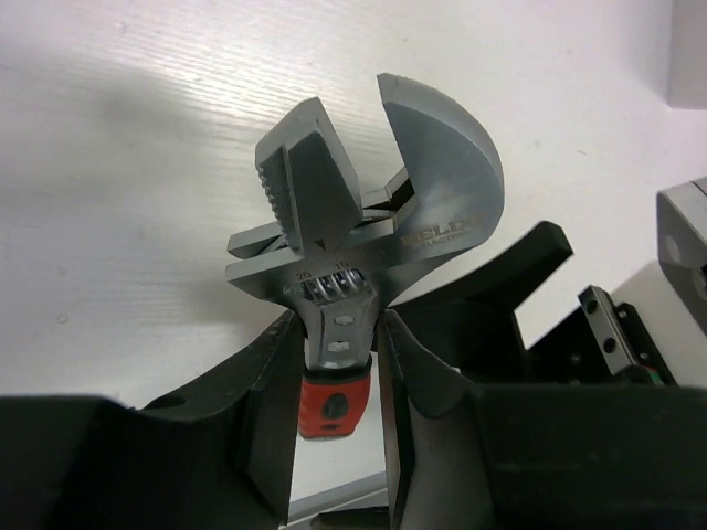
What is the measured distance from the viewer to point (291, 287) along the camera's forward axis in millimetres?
118

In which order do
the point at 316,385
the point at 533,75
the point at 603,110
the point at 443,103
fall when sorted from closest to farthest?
1. the point at 443,103
2. the point at 316,385
3. the point at 533,75
4. the point at 603,110

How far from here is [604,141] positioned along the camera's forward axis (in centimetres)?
36.1

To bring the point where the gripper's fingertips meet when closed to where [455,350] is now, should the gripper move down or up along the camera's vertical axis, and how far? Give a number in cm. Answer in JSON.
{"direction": "down", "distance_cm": 2.7}

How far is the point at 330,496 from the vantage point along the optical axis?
31.4cm

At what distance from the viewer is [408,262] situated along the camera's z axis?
0.364ft

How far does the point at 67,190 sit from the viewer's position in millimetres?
163

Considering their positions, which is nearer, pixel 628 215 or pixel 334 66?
pixel 334 66

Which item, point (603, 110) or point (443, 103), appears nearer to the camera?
point (443, 103)

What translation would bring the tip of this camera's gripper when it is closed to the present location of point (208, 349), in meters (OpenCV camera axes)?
(-0.069, 0.024, 0.069)

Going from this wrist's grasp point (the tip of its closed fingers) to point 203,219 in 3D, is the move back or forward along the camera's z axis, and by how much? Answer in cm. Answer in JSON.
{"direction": "forward", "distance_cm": 4.6}

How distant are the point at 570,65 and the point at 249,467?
0.340 meters

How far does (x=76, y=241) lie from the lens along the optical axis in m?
0.170

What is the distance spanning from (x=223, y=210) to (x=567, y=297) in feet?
1.131

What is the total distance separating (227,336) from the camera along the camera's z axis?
0.222m

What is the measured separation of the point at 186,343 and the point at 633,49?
39.3cm

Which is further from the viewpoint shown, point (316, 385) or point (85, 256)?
point (85, 256)

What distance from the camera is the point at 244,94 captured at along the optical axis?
0.187 meters

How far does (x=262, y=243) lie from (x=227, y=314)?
0.110 m

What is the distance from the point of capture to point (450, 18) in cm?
23.3

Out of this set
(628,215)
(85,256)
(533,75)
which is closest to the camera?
(85,256)

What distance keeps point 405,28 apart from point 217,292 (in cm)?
16.5

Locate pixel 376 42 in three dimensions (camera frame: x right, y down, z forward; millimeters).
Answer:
(10, -114, 214)

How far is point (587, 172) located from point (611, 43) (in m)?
0.097

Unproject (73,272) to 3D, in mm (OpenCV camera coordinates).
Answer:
(-114, 0, 173)

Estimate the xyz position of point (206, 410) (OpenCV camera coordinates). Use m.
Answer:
(-0.023, 0.021, 0.065)

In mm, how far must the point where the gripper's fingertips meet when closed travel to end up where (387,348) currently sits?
42
